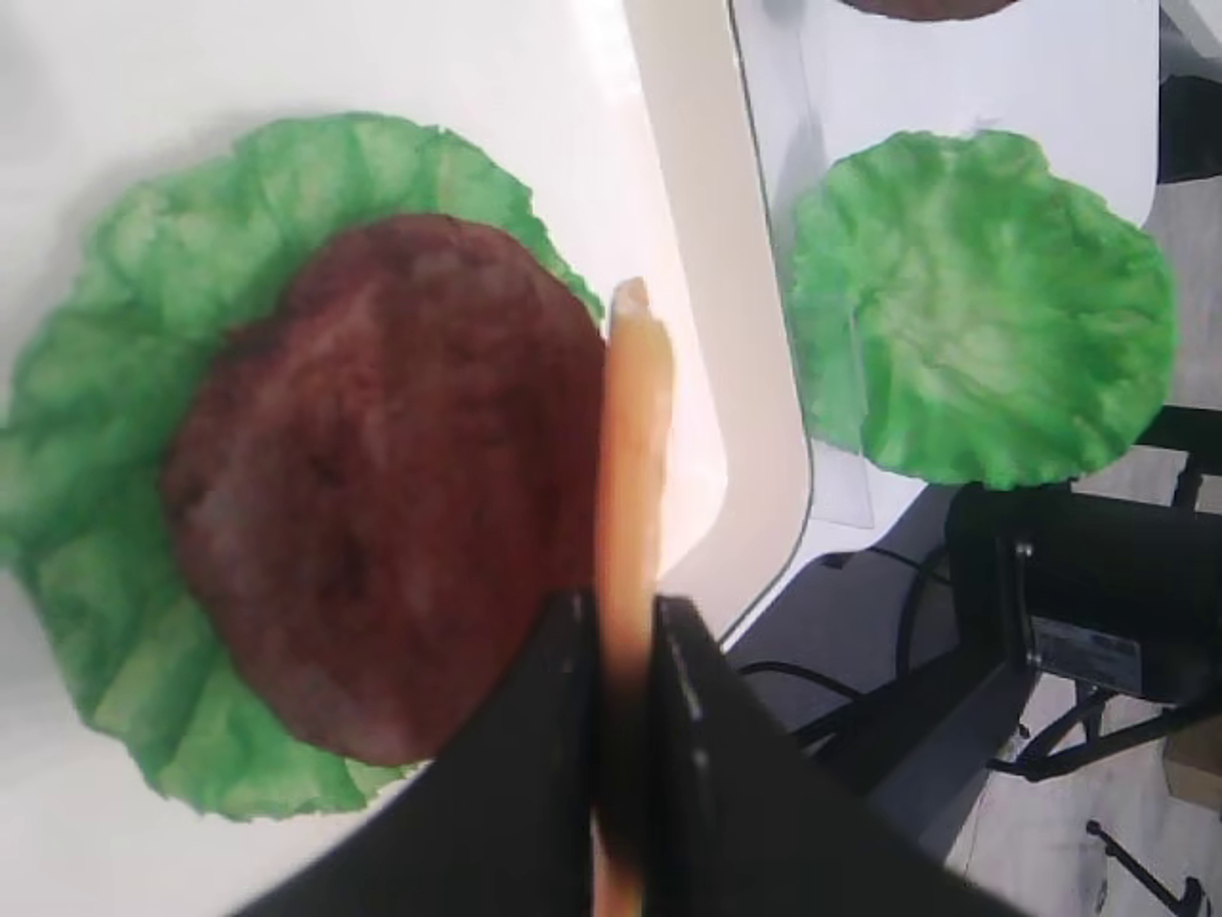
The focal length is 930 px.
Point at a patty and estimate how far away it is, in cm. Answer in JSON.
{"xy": [379, 472], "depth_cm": 14.5}
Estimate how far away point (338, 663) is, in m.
0.143
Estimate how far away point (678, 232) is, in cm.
25.2
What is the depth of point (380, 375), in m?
0.143
